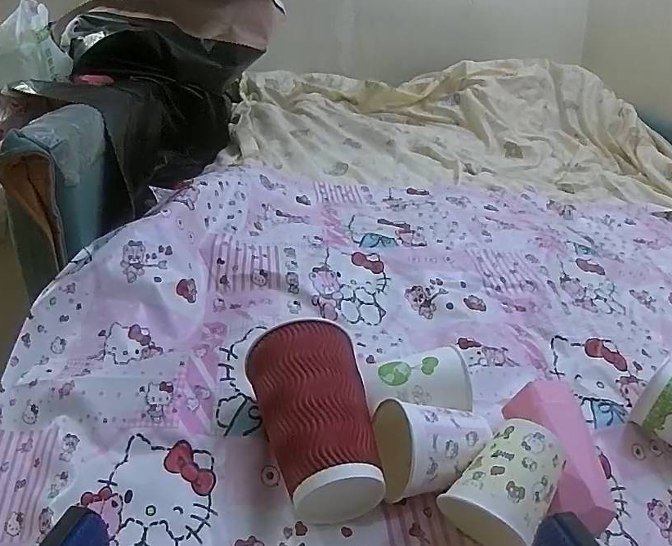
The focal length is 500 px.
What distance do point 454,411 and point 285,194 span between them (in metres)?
0.54

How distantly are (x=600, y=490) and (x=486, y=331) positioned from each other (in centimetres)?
25.2

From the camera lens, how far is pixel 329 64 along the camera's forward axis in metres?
1.57

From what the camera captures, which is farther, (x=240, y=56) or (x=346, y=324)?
(x=240, y=56)

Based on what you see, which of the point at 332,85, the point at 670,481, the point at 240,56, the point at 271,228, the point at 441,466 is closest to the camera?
the point at 441,466

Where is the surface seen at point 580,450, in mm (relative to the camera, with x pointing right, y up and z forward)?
(175, -118, 310)

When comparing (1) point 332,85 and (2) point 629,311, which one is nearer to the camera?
(2) point 629,311

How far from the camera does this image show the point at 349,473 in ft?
0.90

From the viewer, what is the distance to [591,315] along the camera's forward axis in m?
0.55

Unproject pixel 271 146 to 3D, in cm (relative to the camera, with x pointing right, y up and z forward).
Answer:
(-13.9, 28.1, 108.1)

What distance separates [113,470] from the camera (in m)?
0.30

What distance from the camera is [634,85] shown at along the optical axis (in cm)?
140.4

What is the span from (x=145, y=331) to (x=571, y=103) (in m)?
1.46

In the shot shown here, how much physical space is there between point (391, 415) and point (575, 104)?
1443 mm

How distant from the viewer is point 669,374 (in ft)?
1.21

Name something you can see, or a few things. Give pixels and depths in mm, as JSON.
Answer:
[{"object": "small printed white cup", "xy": [432, 446], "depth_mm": 298}, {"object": "red ripple cup", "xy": [317, 430], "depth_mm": 301}, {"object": "green-leaf white cup", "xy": [423, 377], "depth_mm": 360}, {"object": "yellow cartoon cup", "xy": [505, 487], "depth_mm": 258}]

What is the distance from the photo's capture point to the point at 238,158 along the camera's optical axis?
924mm

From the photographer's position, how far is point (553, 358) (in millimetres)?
492
